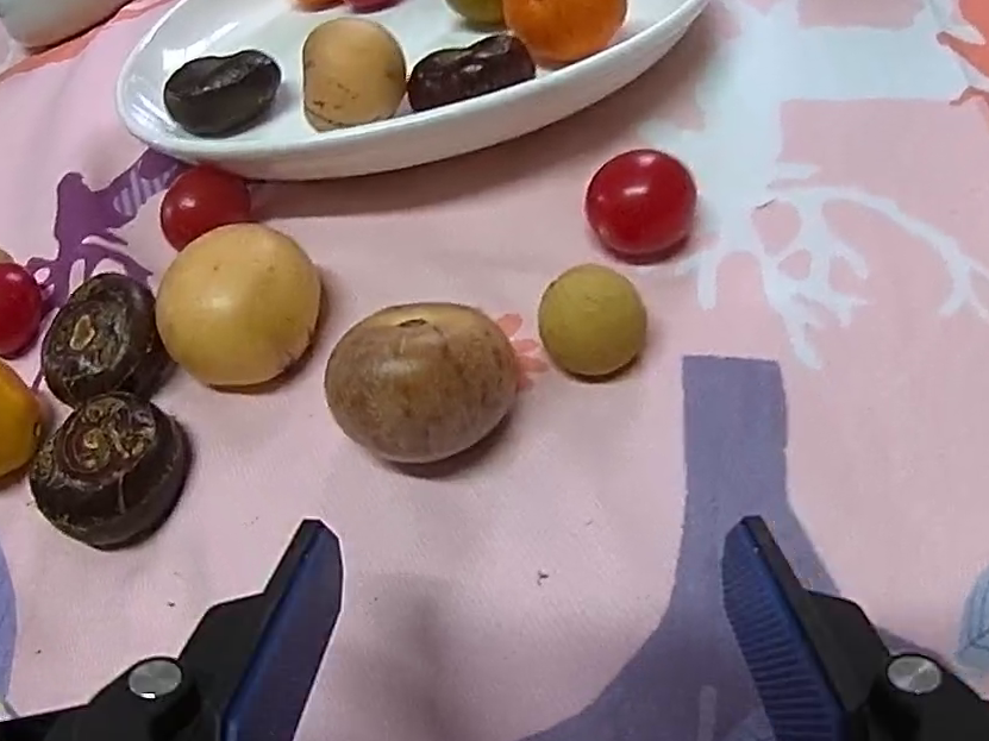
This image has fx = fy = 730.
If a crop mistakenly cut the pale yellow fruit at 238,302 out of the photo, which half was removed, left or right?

left

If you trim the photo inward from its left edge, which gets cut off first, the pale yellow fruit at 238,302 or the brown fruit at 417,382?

the pale yellow fruit

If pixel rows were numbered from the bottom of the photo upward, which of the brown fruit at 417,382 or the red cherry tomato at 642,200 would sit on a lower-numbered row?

the brown fruit

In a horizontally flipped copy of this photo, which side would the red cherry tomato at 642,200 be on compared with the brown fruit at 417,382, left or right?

left

